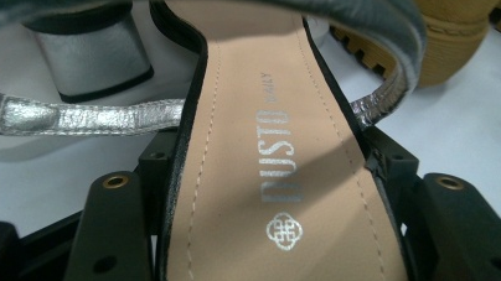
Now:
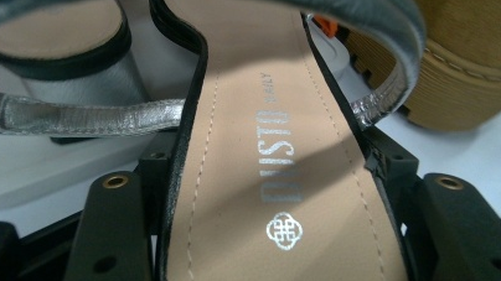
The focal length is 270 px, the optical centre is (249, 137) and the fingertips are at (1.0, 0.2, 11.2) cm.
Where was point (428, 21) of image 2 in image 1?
out of view
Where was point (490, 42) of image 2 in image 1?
out of view
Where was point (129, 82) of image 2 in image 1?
[131, 42]
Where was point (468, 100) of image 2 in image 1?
[433, 53]
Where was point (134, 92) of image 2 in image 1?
[136, 52]
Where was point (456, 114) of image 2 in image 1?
[425, 67]
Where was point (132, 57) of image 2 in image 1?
[133, 19]
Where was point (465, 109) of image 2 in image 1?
[432, 62]
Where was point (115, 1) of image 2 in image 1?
out of view
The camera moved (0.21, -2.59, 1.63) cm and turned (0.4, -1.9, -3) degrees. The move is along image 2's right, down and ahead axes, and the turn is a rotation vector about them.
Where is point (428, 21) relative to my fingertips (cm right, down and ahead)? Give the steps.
Same point in image 1: out of view, so can't triangulate
Depth by eye ≈ 15.3 cm
Right of the camera ≈ 10.3 cm
Down from the camera ≈ -6.7 cm
Offset = (right, down, depth) - fingertips = (10.3, -6.7, 15.3) - (1.0, 0.2, 11.2) = (9.3, -6.9, 4.1) cm
Is that point where the fingertips would close? no
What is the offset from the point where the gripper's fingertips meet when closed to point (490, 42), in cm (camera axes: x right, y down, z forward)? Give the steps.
Same point in image 1: out of view, so can't triangulate
Depth by eye ≈ 14.0 cm
Right of the camera = (x - centre x) * depth / focal length = (490 - 249) * 14.0 / 270 = 12.5 cm
Down from the camera = (y - centre y) * depth / focal length = (42 - 137) * 14.0 / 270 = -4.9 cm
Offset = (right, down, depth) - fingertips = (12.5, -4.9, 14.0) - (1.0, 0.2, 11.2) = (11.5, -5.1, 2.8) cm
Is that point where the fingertips would close? no
